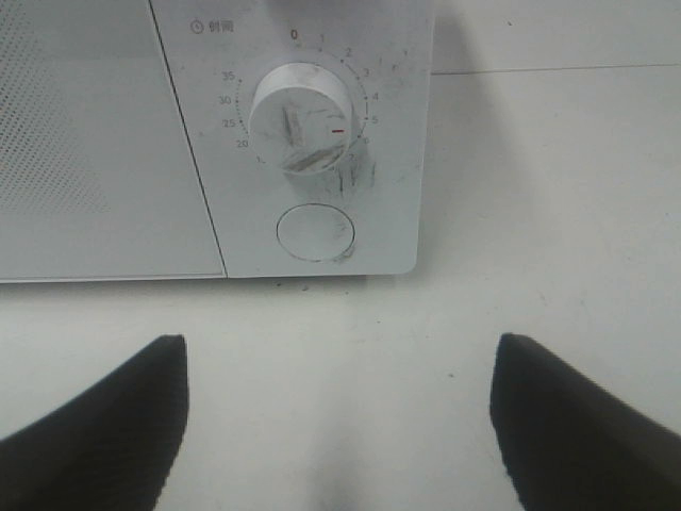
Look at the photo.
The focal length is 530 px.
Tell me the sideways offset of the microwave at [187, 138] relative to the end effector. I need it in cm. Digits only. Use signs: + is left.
6

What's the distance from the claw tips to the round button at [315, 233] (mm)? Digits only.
126

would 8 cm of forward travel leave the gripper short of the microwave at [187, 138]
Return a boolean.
True

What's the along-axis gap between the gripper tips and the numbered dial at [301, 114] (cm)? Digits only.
8

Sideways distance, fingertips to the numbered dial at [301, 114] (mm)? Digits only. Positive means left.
12

